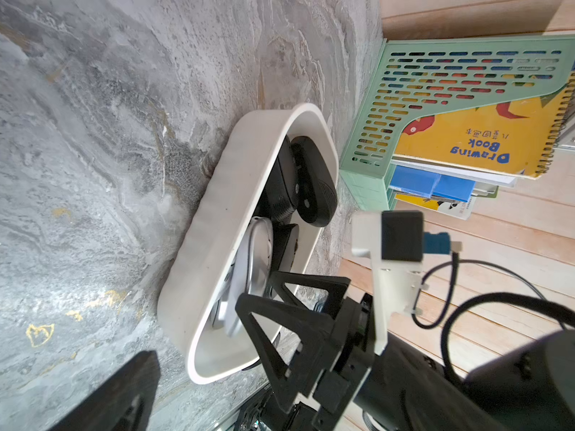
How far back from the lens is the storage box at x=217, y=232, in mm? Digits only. 180
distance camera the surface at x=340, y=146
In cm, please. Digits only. 46.3
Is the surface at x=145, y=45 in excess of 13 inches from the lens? No.
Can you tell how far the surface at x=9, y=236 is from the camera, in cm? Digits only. 11.5
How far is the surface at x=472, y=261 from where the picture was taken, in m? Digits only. 0.676
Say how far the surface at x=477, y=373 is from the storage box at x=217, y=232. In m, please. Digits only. 0.190
